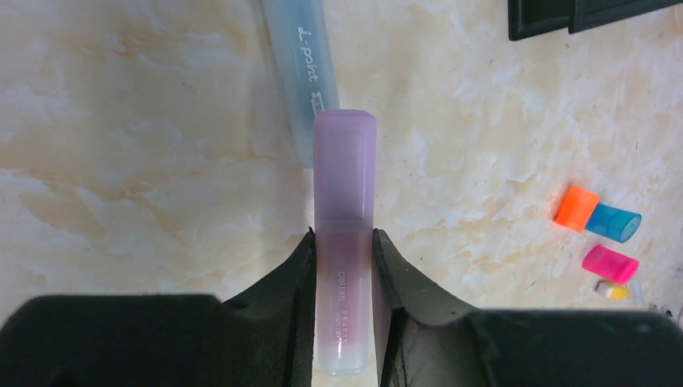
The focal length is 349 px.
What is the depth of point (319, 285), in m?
0.14
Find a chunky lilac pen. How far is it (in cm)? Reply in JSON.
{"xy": [345, 315], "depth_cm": 14.6}
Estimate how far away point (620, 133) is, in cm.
27.0
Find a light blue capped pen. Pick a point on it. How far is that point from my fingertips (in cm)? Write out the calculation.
Where the fingertips would meet: pixel (347, 238), depth ≈ 14.9 cm
Light blue capped pen: pixel (301, 72), depth ≈ 14.2 cm
Ahead = object depth - fingertip depth = 14.2 - 14.9 = -0.7 cm
Right of the fingertips ≈ -1.9 cm
Down from the fingertips ≈ -6.9 cm
Total distance = √(ahead² + right² + down²) = √((-0.7)² + (-1.9)² + (-6.9)²) = 7.2 cm
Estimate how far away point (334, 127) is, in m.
0.12
